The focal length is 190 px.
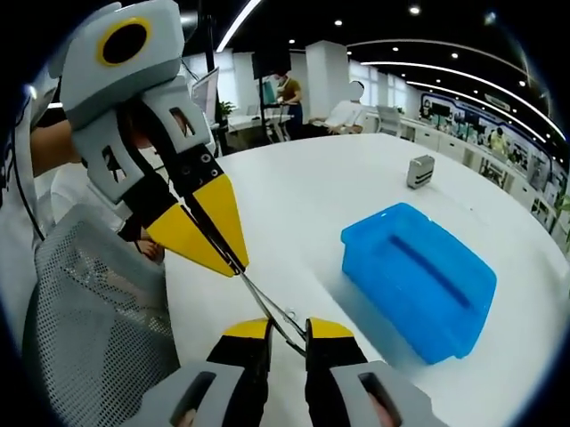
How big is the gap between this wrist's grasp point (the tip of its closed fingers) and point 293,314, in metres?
0.051

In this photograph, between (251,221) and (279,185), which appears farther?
(279,185)

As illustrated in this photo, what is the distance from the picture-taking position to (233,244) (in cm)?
9.0

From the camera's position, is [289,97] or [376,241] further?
[289,97]

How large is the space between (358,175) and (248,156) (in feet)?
1.191

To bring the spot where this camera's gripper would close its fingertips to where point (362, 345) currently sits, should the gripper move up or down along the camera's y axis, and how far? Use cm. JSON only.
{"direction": "down", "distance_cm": 4.7}

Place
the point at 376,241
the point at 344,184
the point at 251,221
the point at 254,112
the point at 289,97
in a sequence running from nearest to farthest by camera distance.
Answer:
1. the point at 376,241
2. the point at 251,221
3. the point at 344,184
4. the point at 289,97
5. the point at 254,112

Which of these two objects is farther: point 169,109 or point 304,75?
point 304,75

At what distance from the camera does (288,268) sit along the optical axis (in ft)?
0.713

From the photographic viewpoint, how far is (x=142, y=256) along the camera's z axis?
0.192 metres

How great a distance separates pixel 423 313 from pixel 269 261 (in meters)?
0.178

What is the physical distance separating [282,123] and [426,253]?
2.294 m

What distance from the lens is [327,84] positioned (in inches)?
108.79

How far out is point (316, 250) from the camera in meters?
0.237

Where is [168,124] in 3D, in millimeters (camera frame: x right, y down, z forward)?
(-65, -55, 77)

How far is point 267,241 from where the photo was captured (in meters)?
0.256

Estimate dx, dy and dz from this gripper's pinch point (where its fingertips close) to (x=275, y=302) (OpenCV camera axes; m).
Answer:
(-0.016, 0.017, 0.057)

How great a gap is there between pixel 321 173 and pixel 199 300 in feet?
1.211

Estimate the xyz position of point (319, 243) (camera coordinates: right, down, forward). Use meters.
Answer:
(0.042, 0.023, 0.247)

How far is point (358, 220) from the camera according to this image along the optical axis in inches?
11.10

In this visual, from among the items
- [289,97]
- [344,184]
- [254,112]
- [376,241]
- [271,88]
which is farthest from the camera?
[254,112]

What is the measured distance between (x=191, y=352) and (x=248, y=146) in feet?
8.433

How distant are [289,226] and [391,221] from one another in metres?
0.146

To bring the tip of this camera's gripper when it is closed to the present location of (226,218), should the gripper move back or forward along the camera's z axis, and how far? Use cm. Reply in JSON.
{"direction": "back", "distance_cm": 3.6}

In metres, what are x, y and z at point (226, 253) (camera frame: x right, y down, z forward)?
(-0.031, 0.014, 0.093)

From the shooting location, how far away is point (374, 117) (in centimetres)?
232.7

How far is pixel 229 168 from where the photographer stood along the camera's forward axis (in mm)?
509
